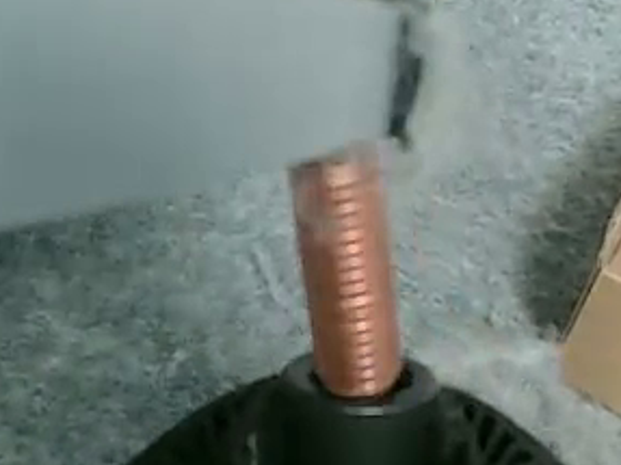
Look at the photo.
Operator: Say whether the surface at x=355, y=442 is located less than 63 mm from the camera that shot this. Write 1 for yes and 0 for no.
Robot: 0
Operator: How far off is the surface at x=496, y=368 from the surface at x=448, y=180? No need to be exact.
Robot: roughly 85 mm
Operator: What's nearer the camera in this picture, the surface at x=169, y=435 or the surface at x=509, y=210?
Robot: The surface at x=169, y=435 is nearer.
